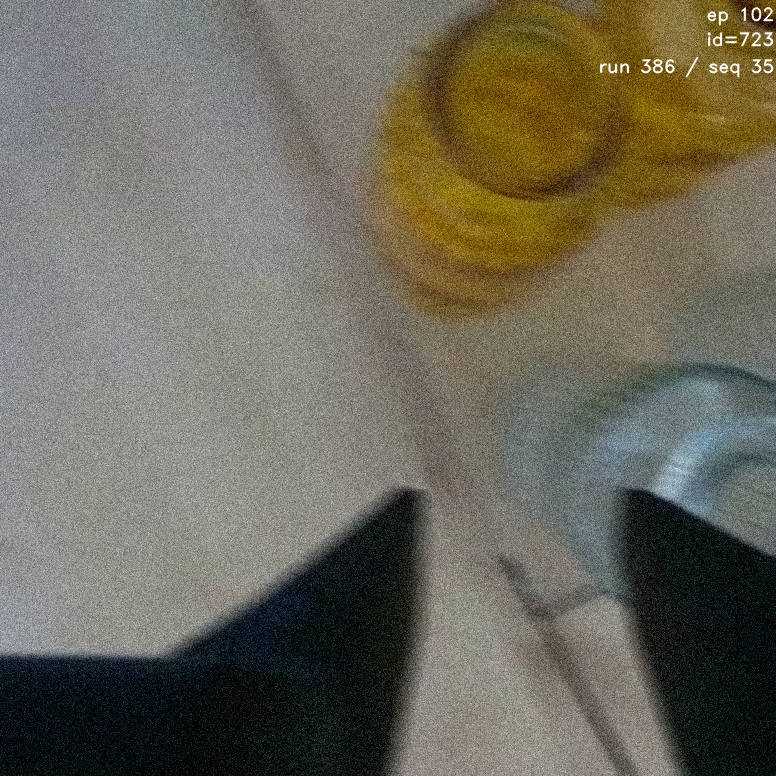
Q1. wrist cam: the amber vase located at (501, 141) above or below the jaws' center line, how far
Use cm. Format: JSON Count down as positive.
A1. {"down_cm": -5.6}

